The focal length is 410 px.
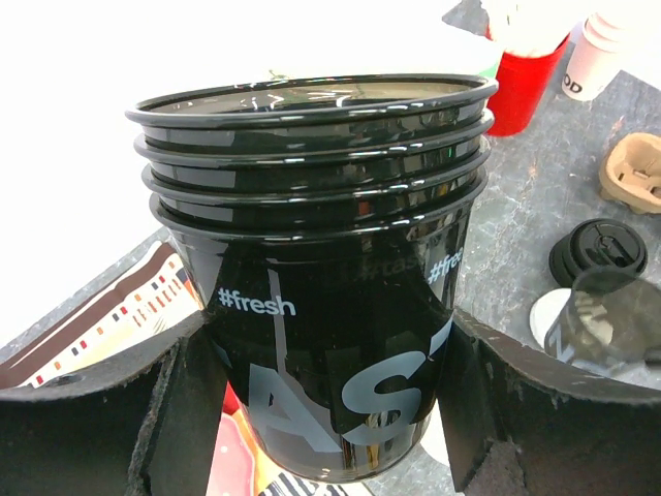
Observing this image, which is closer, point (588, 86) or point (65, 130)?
point (65, 130)

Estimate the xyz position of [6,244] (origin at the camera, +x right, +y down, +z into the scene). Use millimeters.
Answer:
(-426, -7, 517)

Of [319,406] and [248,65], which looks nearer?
[319,406]

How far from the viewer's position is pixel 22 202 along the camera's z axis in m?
0.495

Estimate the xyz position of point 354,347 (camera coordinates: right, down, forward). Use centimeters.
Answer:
(0.4, 2.2, 9.0)

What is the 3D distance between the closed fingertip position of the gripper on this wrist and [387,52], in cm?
33.2

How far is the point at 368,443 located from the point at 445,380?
0.030m

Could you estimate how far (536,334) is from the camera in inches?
20.01

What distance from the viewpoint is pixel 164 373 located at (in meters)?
0.085

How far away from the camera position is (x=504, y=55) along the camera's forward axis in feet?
1.717

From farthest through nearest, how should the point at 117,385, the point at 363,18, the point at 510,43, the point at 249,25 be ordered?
the point at 249,25 > the point at 510,43 > the point at 363,18 > the point at 117,385

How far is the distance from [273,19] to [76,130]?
0.302 metres

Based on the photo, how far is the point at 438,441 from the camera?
1.269 feet

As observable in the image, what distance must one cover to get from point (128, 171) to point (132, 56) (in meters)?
0.161

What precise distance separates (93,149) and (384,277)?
551 mm

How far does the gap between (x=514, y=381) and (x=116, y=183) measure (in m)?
0.614

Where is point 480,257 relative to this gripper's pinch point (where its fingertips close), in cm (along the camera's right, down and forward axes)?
(20.5, -0.7, 42.0)

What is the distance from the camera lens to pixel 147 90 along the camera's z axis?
50.6cm

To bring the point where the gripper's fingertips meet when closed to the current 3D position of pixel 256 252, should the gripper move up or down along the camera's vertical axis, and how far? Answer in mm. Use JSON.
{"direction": "up", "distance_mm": 18}

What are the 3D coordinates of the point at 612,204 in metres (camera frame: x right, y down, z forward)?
(0.402, -0.066, 0.582)

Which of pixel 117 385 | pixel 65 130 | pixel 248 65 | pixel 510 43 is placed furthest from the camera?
pixel 248 65

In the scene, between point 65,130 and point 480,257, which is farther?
point 480,257

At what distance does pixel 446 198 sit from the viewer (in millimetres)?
80

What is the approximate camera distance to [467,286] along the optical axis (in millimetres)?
554

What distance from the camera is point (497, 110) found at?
60.1 cm

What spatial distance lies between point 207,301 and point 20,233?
56.9 centimetres

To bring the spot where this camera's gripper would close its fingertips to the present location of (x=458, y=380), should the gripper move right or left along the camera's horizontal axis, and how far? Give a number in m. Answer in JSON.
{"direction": "right", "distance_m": 0.035}
